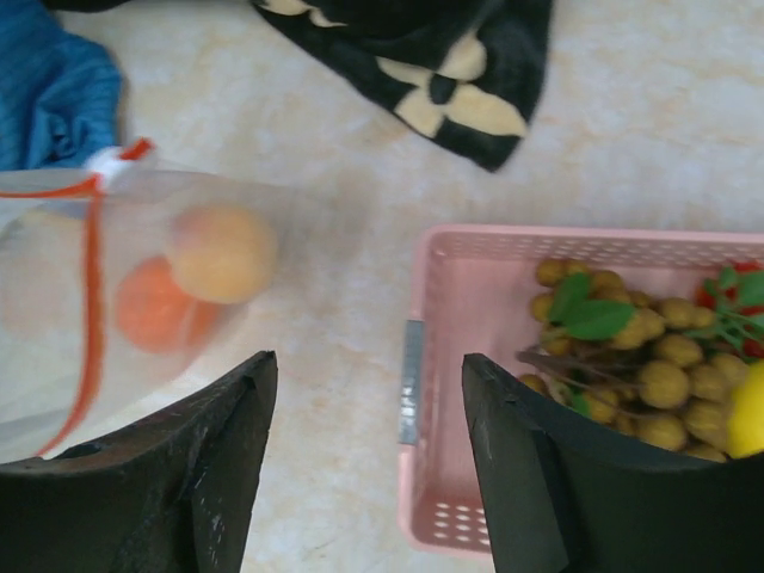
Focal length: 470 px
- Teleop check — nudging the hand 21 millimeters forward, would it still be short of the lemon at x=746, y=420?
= yes
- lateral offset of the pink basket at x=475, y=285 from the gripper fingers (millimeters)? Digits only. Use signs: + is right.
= +81
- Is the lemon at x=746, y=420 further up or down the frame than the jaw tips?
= down
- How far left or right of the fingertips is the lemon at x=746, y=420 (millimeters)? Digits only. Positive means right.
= +226
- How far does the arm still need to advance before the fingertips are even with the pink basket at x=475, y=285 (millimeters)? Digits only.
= 168
